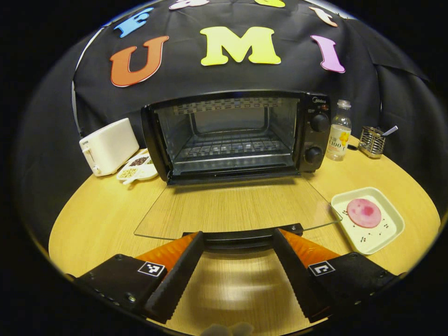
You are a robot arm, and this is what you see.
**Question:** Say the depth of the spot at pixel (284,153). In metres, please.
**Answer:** ~0.261 metres

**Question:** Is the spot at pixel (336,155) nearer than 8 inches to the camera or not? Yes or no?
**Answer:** no

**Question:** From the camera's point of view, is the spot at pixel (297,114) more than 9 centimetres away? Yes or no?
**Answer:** yes

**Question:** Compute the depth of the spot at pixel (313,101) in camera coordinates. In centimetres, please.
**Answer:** ~17.7 centimetres

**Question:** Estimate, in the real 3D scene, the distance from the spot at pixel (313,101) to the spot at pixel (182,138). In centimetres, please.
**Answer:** ~27.1 centimetres

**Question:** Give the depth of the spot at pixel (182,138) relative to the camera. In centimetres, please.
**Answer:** ~31.9 centimetres

